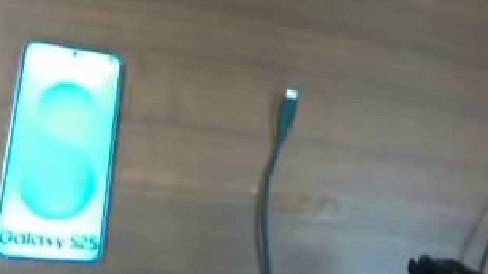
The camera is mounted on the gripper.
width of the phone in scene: 7 cm
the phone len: 14 cm
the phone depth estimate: 35 cm
